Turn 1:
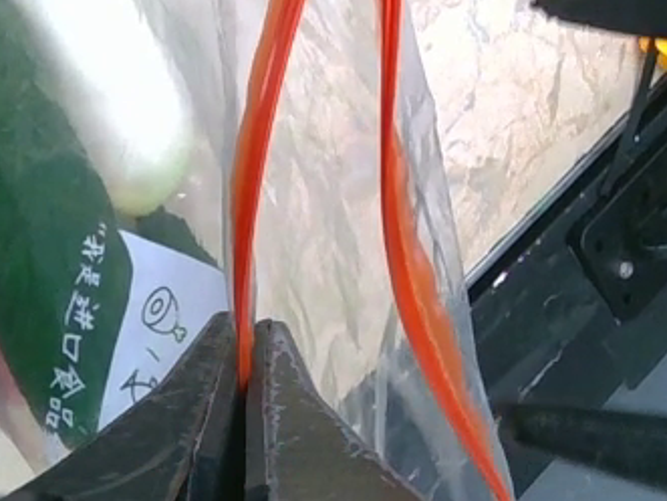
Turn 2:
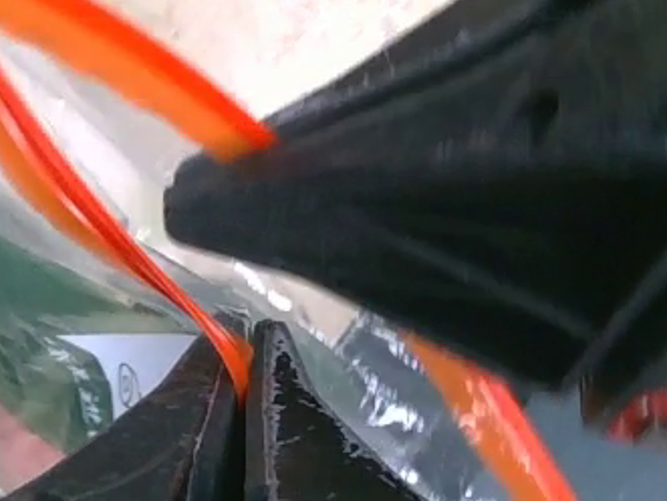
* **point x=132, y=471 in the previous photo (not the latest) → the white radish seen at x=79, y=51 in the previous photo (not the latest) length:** 0.223 m
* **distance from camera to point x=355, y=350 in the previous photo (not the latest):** 0.416 m
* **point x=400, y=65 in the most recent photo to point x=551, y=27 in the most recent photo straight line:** 0.026 m
